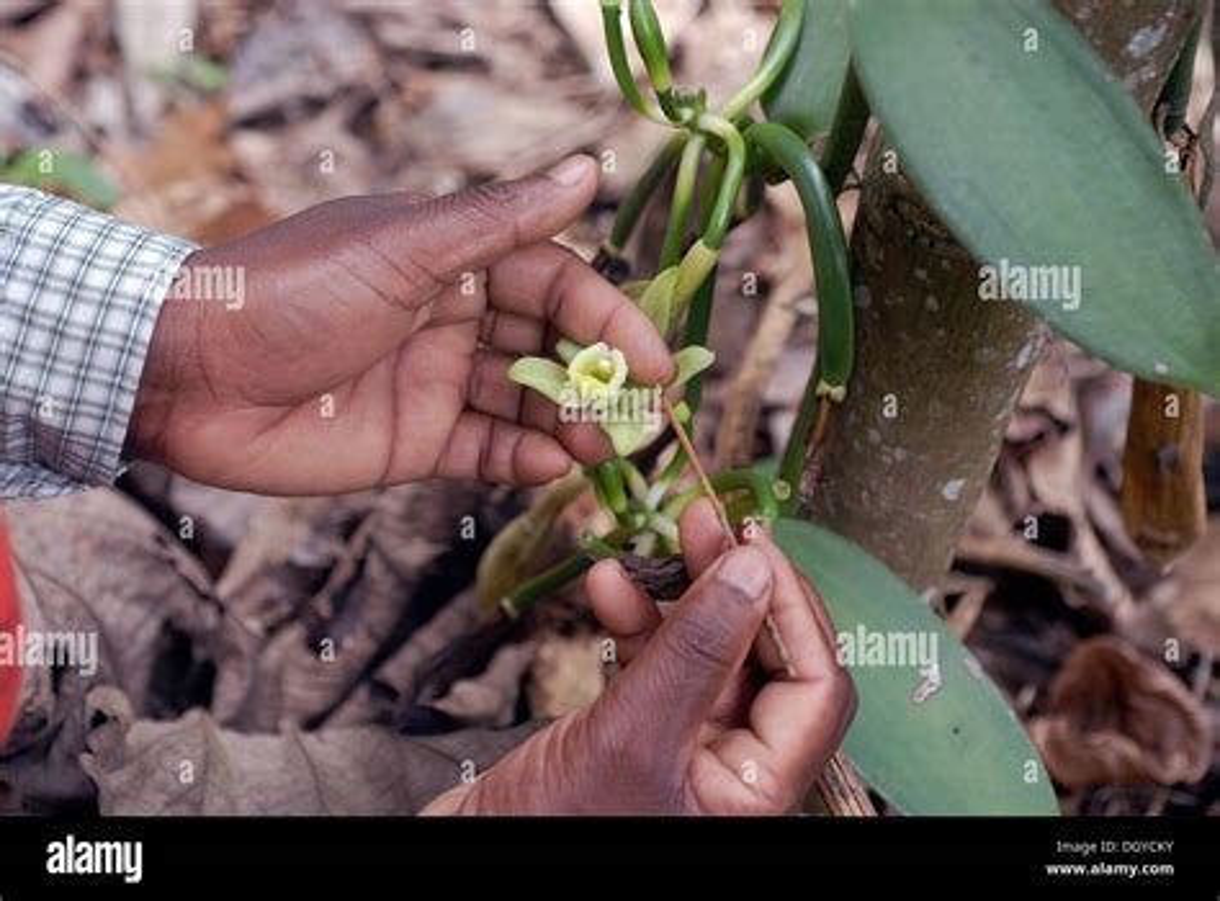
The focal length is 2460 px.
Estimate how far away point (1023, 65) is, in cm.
57.1
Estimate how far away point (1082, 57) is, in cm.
57.3
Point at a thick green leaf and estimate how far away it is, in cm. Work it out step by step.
Position in the image: (891, 701)
Opposite edges: (799, 521), (1005, 814)
Size in the image = √((1005 − 799)² + (814 − 521)²) = 358 px
Real size ≈ 9.4 cm
Depth = focal length × real size ÷ size in the image = 2460 × 9.4 ÷ 358 = 64.6 cm
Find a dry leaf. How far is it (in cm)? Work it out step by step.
Position in the image: (274, 765)
Opposite edges: (83, 760), (521, 740)
Size in the image = √((521 − 83)² + (760 − 740)²) = 438 px
Real size ≈ 13.7 cm
Depth = focal length × real size ÷ size in the image = 2460 × 13.7 ÷ 438 = 76.9 cm
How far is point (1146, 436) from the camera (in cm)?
71.4
